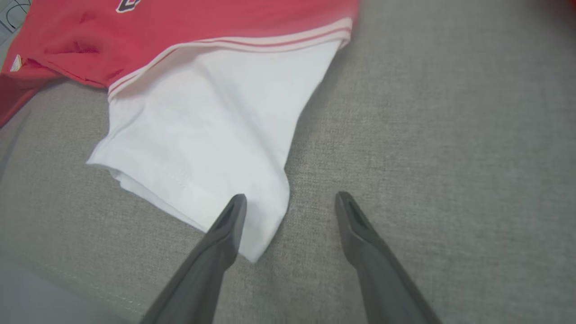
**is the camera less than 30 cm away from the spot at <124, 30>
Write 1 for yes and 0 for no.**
1

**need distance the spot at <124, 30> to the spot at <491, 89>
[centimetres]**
I'd say 24.5 cm.

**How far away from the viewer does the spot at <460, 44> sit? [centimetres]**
Around 10.9 cm.

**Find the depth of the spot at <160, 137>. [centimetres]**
I'd estimate 12.5 cm.

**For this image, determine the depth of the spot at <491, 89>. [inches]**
3.9 in, roughly.

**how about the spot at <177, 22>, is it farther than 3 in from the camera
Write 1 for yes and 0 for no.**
1

